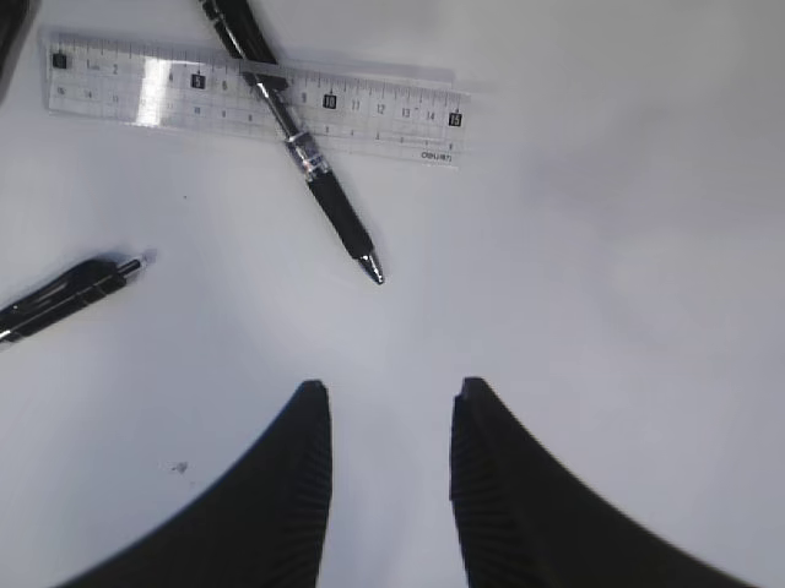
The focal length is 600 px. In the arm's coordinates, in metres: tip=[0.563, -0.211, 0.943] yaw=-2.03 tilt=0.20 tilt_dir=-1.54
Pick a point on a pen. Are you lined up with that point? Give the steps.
Pen: at (88, 282)
Spot straight below the gripper: (322, 219)
Offset right in the picture ~ -0.093 m
Offset up in the picture ~ -0.018 m
Picture right, in the arm's axes = (cos(yaw), sin(yaw)) = (cos(-2.03), sin(-2.03)) = (-0.443, -0.896)
Picture up, in the arm's axes = (-sin(yaw), cos(yaw)) = (0.896, -0.443)
Move = offset right * picture right + offset up * picture up = -0.093 * (-0.443, -0.896) + (-0.018) * (0.896, -0.443) = (0.025, 0.091) m
Target = tip + move = (0.563, -0.211) + (0.025, 0.091) = (0.588, -0.120) m
Length of the move = sqrt(0.025**2 + 0.091**2) = 0.094 m
Lined up (within 0.02 m)? 0.094 >= 0.02, so no
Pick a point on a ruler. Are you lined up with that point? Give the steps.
Ruler: at (129, 82)
Spot straight below the gripper: (322, 219)
Offset right in the picture ~ -0.071 m
Offset up in the picture ~ 0.055 m
Picture right, in the arm's axes = (cos(yaw), sin(yaw)) = (cos(-2.03), sin(-2.03)) = (-0.443, -0.896)
Picture up, in the arm's axes = (-sin(yaw), cos(yaw)) = (0.896, -0.443)
Move = offset right * picture right + offset up * picture up = -0.071 * (-0.443, -0.896) + 0.055 * (0.896, -0.443) = (0.081, 0.039) m
Target = tip + move = (0.563, -0.211) + (0.081, 0.039) = (0.644, -0.172) m
Length of the move = sqrt(0.081**2 + 0.039**2) = 0.090 m
Lined up (within 0.02 m)? 0.090 >= 0.02, so no
